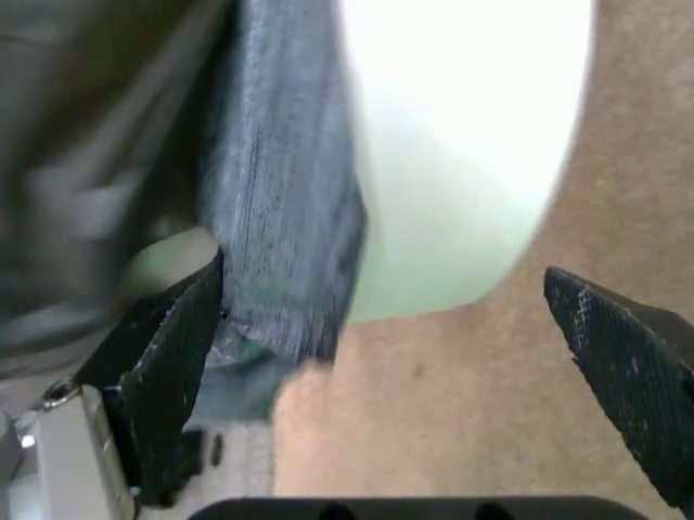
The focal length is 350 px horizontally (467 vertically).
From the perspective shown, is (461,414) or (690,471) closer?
(690,471)

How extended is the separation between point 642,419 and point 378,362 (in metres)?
0.504

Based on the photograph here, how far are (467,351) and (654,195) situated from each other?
0.778 ft

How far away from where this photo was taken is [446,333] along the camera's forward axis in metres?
0.498

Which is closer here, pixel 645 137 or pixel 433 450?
pixel 645 137

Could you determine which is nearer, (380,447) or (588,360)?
(588,360)

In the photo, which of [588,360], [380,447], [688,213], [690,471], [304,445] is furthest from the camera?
[304,445]

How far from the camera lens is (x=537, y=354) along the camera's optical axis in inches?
15.80

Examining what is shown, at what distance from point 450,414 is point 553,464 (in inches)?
4.96

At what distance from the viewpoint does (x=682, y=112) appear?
358mm

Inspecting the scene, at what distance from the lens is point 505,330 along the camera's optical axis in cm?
43.6

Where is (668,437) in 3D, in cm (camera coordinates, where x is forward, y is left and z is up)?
(7.3, -6.8, -2.7)

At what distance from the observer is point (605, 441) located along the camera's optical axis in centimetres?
33.5

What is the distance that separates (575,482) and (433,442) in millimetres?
166

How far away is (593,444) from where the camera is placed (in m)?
0.341

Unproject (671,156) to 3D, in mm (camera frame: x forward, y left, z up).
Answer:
(354, -338, 83)

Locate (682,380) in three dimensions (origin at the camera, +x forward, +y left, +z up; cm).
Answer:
(6.8, -6.7, -1.7)

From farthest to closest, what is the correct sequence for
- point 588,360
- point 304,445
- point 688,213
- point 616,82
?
point 304,445 → point 616,82 → point 688,213 → point 588,360

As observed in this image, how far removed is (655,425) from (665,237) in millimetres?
368

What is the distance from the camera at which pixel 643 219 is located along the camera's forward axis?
14.10 inches

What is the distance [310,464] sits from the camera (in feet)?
2.053

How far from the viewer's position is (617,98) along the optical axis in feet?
1.338

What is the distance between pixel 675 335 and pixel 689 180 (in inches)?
15.09
